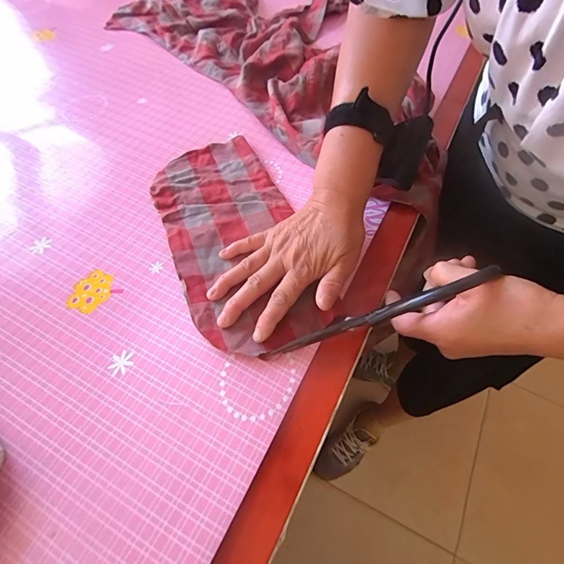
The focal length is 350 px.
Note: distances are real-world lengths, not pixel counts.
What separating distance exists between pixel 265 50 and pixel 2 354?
512mm

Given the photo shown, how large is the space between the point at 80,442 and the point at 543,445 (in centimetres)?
119.8

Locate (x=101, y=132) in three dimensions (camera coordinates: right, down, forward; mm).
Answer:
(-238, -197, 464)

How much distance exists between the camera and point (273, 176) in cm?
43.4

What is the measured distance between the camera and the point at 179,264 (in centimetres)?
35.7

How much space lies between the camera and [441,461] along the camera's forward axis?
0.965 meters

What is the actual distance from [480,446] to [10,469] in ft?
3.555

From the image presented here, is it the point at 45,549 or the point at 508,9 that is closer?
the point at 508,9

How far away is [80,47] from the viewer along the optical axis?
57.2 cm

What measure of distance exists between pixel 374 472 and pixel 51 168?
3.293 ft

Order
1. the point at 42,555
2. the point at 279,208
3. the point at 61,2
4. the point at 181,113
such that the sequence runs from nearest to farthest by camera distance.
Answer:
the point at 42,555, the point at 279,208, the point at 181,113, the point at 61,2

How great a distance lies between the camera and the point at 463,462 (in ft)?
3.139

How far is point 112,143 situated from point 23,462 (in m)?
0.370

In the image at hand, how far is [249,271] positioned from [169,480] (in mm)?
184

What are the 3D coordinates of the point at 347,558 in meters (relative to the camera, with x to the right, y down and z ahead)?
(0.162, 0.677, 0.863)

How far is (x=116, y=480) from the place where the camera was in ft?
0.858

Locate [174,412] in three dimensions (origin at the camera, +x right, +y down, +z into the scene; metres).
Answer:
(-0.089, 0.107, 0.289)

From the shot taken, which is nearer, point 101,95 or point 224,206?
point 224,206

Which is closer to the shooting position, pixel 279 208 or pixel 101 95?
pixel 279 208

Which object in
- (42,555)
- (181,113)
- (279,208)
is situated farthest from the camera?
(181,113)

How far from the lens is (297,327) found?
1.055 feet

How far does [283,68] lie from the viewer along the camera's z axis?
0.524m

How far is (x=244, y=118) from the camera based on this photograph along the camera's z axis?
19.54 inches
